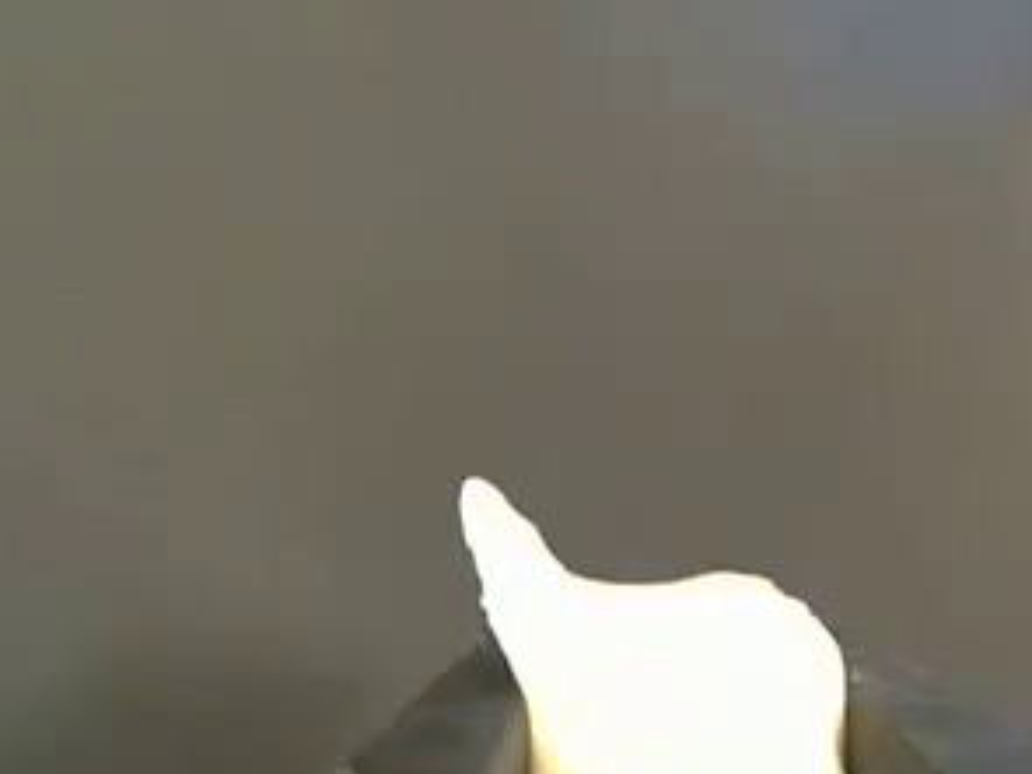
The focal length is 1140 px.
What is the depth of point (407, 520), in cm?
19.8
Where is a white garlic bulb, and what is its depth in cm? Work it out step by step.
Position in the image: (662, 723)
Edges: (530, 747), (843, 690)
Size in pixels = √((843 - 530)² + (747 - 690)²) = 318 px
Physical size ≈ 2.5 cm
Depth = focal length × physical size / size in pixels = 1140 × 2.5 / 318 = 9.0 cm
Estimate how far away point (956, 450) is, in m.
0.26
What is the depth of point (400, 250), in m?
0.21
